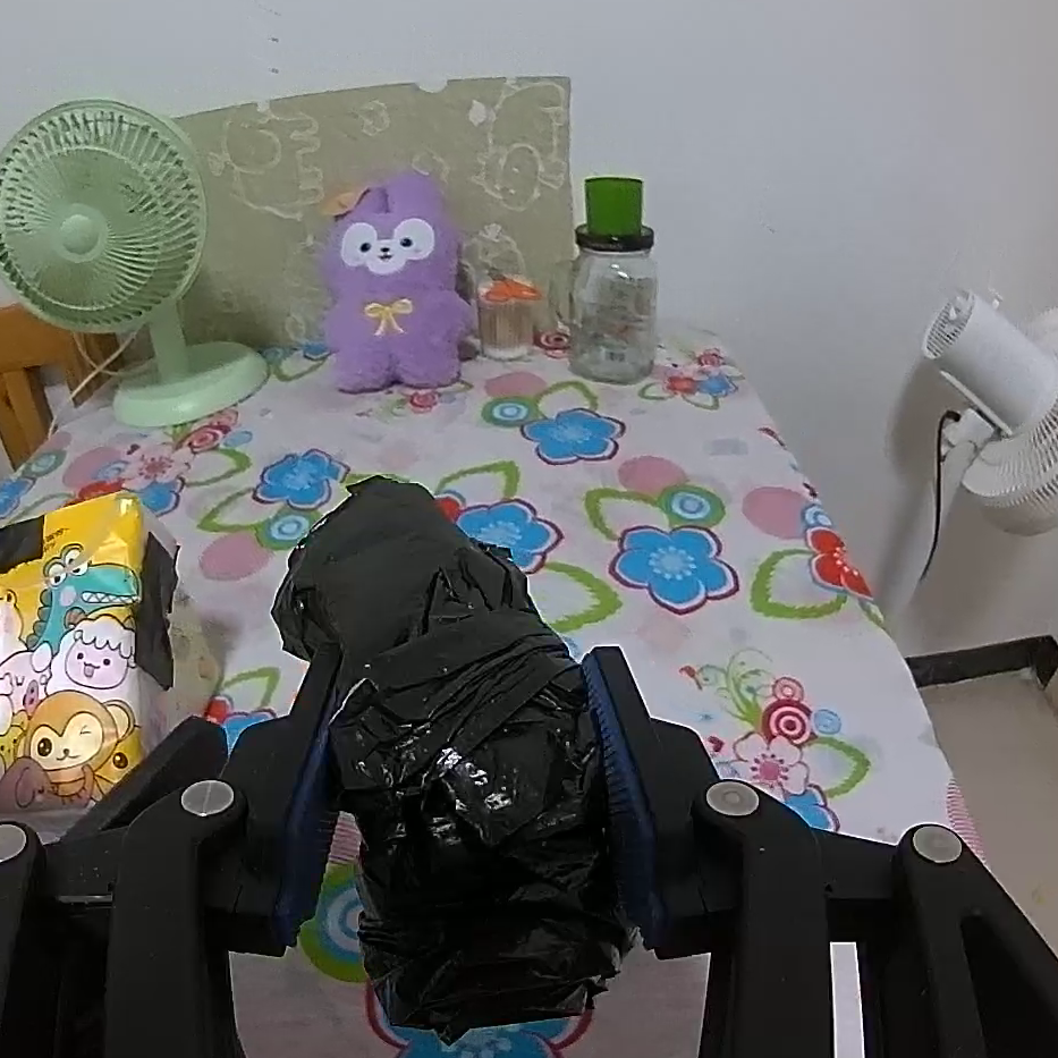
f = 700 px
Prompt: Determine whether the purple plush toy or the colourful cartoon pack is closer to the camera.
Response: The colourful cartoon pack, I think.

Prompt: Planning a pinch grasp: is the purple plush toy narrower than the 0.27m finger gap? Reply YES or NO.
Response: YES

Prompt: checking depth order, the white fan or the black bag nearer the camera?
Response: That would be the black bag.

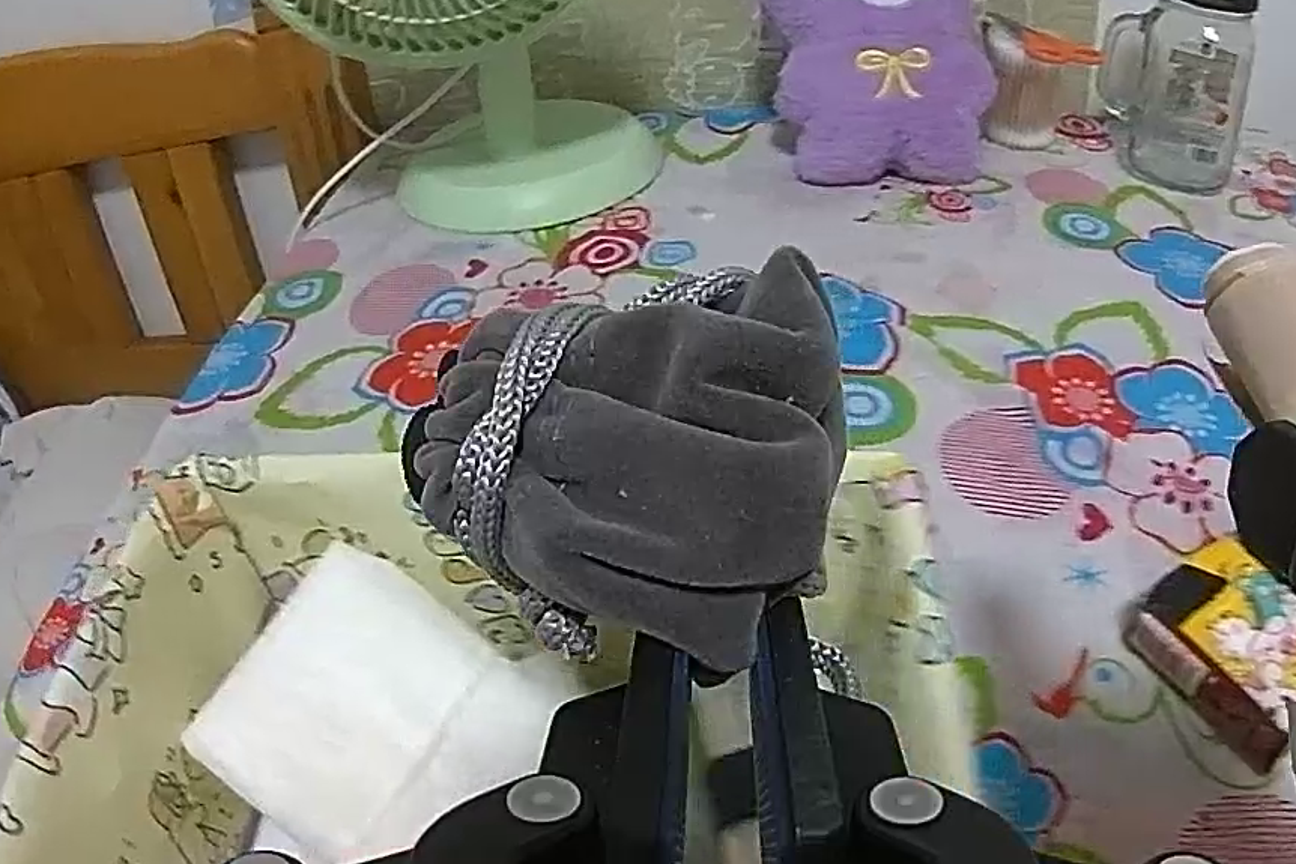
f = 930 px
Prompt: Planning a pinch grasp: is the grey drawstring pouch narrower than the 0.07m finger gap? Reply YES or NO.
Response: YES

